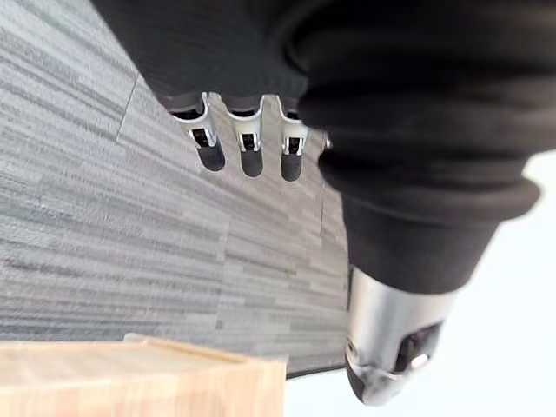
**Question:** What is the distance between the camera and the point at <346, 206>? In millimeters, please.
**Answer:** I'd estimate 72 millimeters.

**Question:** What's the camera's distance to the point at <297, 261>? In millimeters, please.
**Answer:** Maybe 1088 millimeters.

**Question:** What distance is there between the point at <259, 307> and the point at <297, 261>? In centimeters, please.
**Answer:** Straight line: 27.9 centimeters.

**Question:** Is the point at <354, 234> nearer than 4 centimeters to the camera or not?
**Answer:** Nope.

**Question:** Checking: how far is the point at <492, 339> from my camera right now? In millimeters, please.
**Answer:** I'd estimate 1050 millimeters.

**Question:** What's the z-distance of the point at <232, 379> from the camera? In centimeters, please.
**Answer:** About 28.1 centimeters from the camera.

